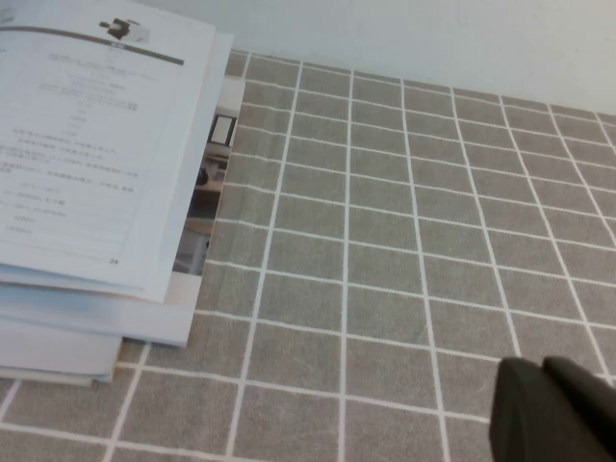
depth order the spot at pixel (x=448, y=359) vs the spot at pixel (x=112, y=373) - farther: the spot at pixel (x=448, y=359)
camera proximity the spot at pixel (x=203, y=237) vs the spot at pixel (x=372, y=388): the spot at pixel (x=372, y=388)
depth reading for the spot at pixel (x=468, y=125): 0.515 m
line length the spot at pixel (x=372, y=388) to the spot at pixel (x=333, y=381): 0.020 m
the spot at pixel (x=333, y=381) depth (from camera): 0.293 m
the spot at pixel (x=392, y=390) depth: 0.296 m
